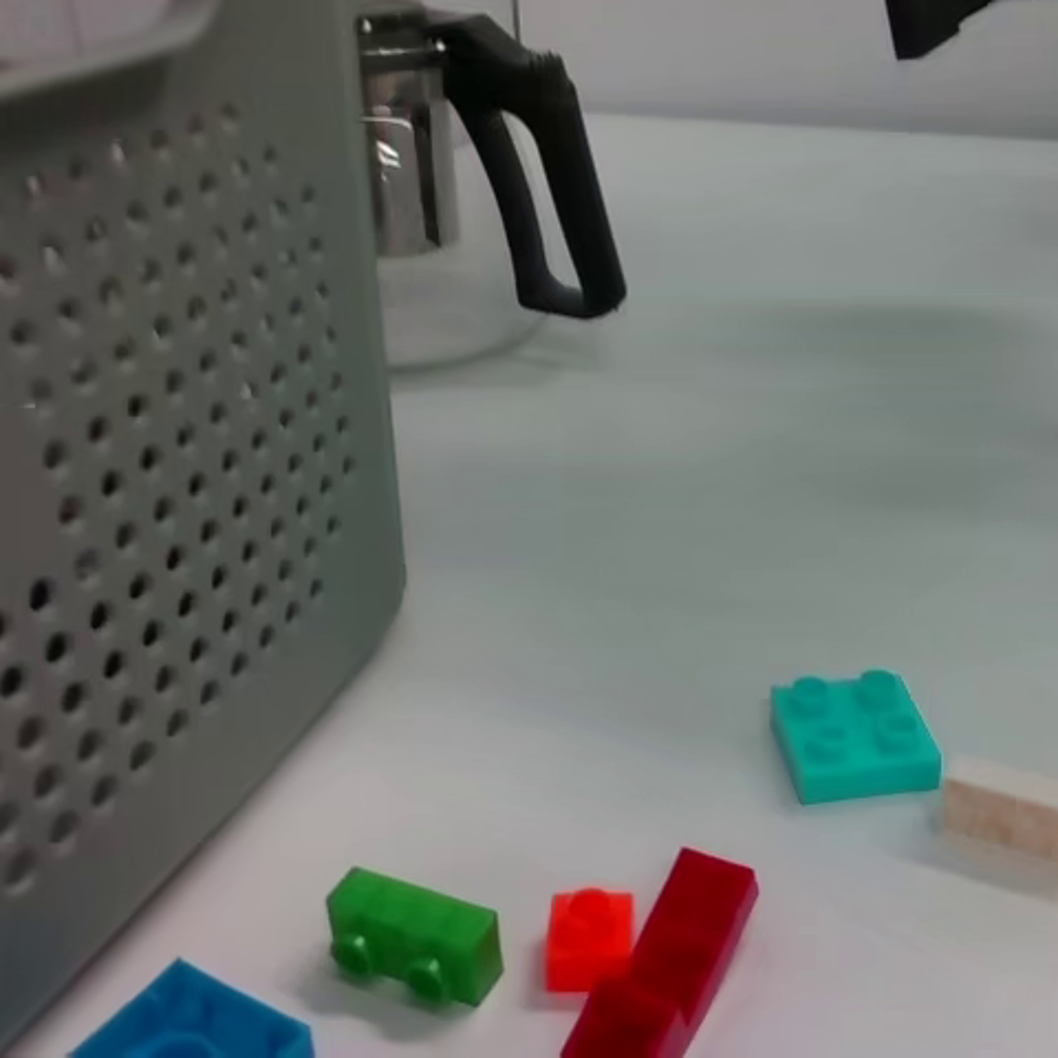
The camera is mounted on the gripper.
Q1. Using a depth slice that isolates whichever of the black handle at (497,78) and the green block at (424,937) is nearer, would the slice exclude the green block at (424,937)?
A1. No.

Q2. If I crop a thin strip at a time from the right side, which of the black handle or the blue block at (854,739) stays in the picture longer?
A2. The black handle.

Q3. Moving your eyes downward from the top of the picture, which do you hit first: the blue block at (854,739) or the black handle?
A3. The black handle.

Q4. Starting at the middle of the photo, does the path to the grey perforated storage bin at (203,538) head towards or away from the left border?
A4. Towards.

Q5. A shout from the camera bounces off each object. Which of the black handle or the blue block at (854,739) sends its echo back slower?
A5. The black handle.

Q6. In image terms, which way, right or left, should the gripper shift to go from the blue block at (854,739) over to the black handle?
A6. Left.

